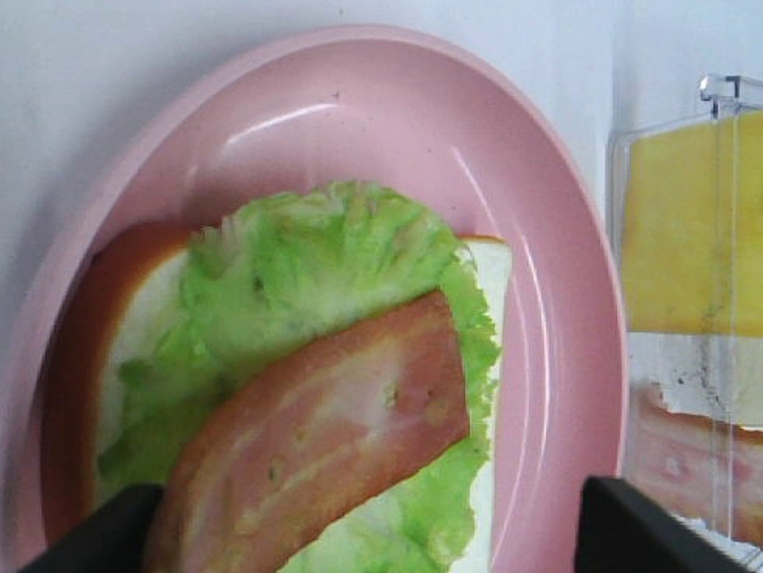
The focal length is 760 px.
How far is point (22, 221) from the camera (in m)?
0.158
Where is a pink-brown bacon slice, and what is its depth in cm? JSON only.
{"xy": [320, 418], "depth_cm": 14.3}
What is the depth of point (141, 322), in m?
0.150
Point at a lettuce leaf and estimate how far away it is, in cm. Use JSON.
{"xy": [292, 267], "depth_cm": 16.7}
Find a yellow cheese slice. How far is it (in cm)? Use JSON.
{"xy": [740, 229], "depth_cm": 28.0}
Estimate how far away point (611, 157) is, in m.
0.319
